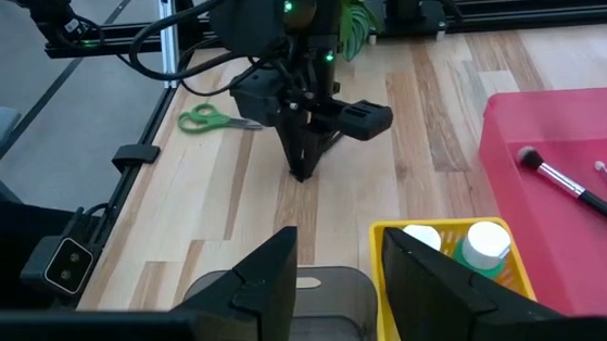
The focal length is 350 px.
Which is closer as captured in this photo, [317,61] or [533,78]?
[317,61]

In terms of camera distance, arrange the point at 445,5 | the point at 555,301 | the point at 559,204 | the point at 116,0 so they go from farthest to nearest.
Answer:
the point at 116,0
the point at 445,5
the point at 559,204
the point at 555,301

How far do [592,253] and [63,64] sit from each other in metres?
2.98

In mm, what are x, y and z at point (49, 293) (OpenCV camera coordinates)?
(-237, 115, 326)

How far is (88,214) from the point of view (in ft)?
1.26

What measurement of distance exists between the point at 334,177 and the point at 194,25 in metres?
0.40

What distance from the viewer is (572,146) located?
401 mm

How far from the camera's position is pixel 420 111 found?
468 mm

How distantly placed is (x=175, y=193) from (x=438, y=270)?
39.6 cm

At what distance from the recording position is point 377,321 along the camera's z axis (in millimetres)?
246

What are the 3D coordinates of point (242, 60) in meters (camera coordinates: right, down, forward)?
(-0.102, -0.184, 0.597)

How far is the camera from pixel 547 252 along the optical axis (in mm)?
259

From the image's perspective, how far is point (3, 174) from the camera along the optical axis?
1.82 meters

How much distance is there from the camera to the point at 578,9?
1.831 ft

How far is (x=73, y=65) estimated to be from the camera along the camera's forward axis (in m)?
2.44

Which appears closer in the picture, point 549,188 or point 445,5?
point 549,188

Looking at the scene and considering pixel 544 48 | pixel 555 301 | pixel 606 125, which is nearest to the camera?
pixel 555 301

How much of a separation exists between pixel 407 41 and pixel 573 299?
1.414 feet

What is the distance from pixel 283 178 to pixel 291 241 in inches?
12.93

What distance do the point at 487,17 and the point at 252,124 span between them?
0.41 metres

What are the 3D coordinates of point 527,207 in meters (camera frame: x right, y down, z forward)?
(0.187, 0.031, 0.291)

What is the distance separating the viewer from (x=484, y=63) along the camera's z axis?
1.705ft

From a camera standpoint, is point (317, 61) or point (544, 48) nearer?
point (317, 61)
